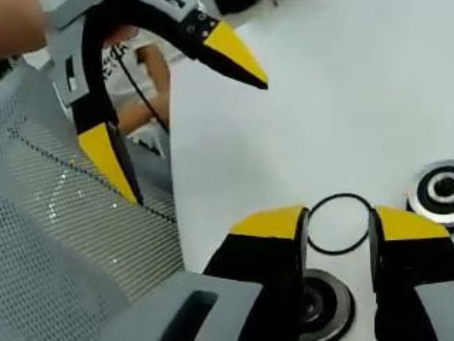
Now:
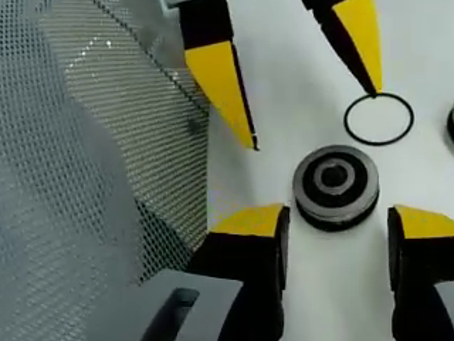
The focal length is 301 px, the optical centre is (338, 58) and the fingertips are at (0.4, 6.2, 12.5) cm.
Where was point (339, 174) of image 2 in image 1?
[310, 304]
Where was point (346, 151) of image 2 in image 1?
[314, 276]
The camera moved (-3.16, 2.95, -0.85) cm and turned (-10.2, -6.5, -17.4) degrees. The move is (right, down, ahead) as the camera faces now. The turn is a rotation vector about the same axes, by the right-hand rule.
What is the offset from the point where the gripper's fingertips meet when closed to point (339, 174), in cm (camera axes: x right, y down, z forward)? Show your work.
Match in image 1: (310, 304)
Lens distortion: too large to triangulate
Estimated depth ≈ 13.6 cm
Right of the camera ≈ 0.1 cm
Down from the camera ≈ 5.5 cm
Offset = (right, down, depth) - fingertips = (0.1, 5.5, 13.6) - (0.4, 6.2, 12.5) = (-0.3, -0.7, 1.1) cm
Between the fingers? maybe
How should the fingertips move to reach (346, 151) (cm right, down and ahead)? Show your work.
Match in image 1: (314, 276)
Lens distortion: too large to triangulate
Estimated depth ≈ 14.8 cm
Right of the camera = (x - centre x) · depth / focal length = (346 - 338) · 14.8 / 301 = 0.4 cm
Down from the camera = (y - centre y) · depth / focal length = (151 - 58) · 14.8 / 301 = 4.6 cm
Offset = (right, down, depth) - fingertips = (0.4, 4.6, 14.8) - (0.4, 6.2, 12.5) = (0.0, -1.6, 2.3) cm
Between the fingers? no
